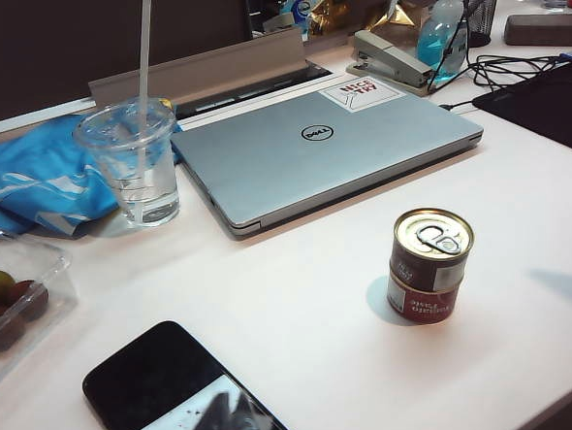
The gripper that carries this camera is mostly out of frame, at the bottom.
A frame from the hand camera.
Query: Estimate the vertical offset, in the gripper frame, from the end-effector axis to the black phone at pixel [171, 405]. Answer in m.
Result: 0.17 meters down.
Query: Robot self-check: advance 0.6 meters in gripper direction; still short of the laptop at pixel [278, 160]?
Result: No.
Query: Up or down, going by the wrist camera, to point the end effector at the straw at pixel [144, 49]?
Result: Up.
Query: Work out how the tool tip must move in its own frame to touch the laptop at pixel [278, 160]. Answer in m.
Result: 0.01 meters right, 0.09 meters down and 0.42 meters forward.
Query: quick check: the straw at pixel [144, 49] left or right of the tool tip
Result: Left.
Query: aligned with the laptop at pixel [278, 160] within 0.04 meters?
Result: No.
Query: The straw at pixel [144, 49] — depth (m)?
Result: About 0.42 meters.
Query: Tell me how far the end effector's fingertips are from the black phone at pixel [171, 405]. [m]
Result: About 0.23 meters.
